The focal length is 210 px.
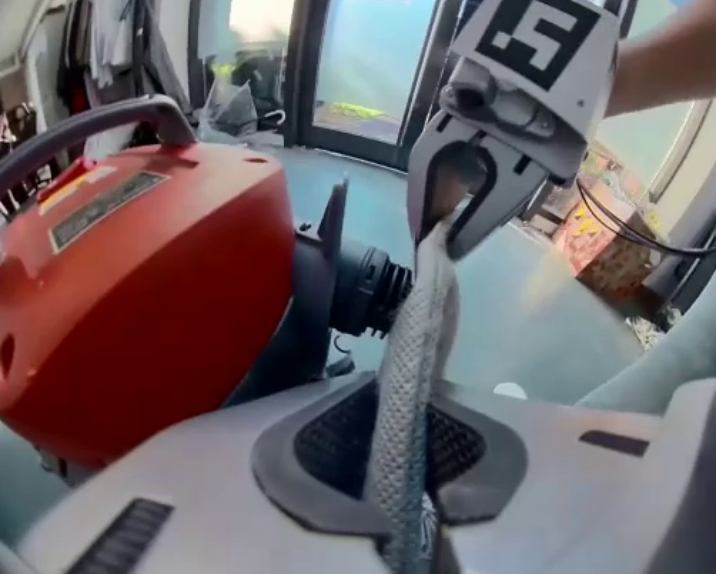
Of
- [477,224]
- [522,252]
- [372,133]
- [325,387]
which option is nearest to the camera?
[325,387]

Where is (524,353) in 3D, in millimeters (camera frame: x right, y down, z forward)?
(493, 210, 529)

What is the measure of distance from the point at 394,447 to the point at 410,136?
4.498ft

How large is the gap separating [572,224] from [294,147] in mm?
1863

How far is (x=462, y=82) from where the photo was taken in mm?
85

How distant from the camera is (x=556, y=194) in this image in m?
0.993

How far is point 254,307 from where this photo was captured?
8.5 centimetres

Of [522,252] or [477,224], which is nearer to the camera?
[477,224]

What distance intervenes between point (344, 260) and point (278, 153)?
1.393 meters

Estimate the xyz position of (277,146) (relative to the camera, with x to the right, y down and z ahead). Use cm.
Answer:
(-54.6, -90.1, 122.8)

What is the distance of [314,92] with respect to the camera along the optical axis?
100.9cm

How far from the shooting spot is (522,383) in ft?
1.526

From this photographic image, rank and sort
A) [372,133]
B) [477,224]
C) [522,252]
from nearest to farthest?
[477,224] < [522,252] < [372,133]

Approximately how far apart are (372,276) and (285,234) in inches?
1.97

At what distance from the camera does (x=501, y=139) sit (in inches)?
4.06

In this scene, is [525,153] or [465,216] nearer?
[525,153]

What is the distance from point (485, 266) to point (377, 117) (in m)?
1.039

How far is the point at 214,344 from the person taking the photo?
2.62 inches

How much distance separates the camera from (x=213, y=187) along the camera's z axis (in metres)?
0.069

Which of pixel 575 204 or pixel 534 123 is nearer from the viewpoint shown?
pixel 534 123

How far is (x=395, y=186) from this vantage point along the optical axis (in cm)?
109.2

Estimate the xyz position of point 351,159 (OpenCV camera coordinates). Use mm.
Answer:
(-56, -806, 1244)
